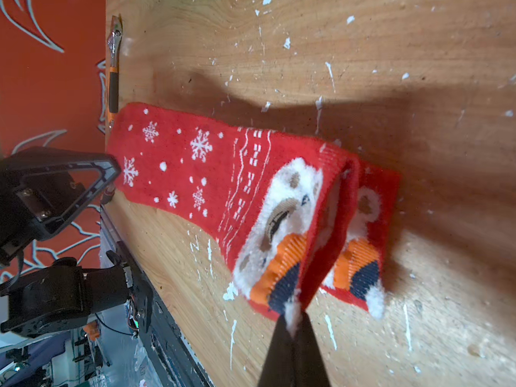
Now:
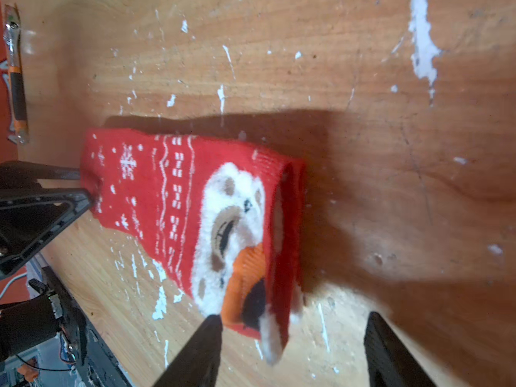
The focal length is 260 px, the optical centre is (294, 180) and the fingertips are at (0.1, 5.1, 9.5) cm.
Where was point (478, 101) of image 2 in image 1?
out of view
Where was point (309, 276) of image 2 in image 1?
[396, 278]
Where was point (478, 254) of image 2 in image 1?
out of view
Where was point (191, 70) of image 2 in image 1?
[289, 82]
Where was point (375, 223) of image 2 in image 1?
[475, 236]
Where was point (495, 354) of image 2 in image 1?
out of view
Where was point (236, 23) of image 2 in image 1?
[342, 43]
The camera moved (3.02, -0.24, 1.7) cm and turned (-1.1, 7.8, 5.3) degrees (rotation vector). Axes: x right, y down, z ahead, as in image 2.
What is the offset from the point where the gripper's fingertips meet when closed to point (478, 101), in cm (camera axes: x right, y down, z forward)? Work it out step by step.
Same point in image 1: out of view, so can't triangulate
Depth ≈ 7.8 cm
Right of the camera ≈ 5.6 cm
Down from the camera ≈ -2.2 cm
From the fingertips = (right, down, depth) − fingertips = (5.6, -2.2, 7.8) − (0.1, 5.1, 9.5) = (5.5, -7.3, -1.7) cm
Between the fingers? no
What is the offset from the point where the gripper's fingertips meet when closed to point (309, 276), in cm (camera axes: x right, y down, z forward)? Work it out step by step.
Same point in image 1: (396, 278)
Lens distortion: small
Without the rotation = (396, 278) rotated by (1.1, -7.8, -5.3) degrees = (364, 260)
Disparity in x = 364 − 309 = 55 px
Pixels from centre = 364 − 294 = 70 px
Depth = (focal length × move right − pixels from centre × move ahead) ÷ disparity = (260 × 3.02 − 70 × 1.7) ÷ 55 = (785.2 − 119) ÷ 55 = 666.2 ÷ 55 = 12.1 cm
Right of the camera ≈ 0.7 cm
Down from the camera ≈ 4.2 cm
From the fingertips = (right, down, depth) − fingertips = (0.7, 4.2, 12.1) − (0.1, 5.1, 9.5) = (0.6, -0.9, 2.6) cm
Between the fingers? no
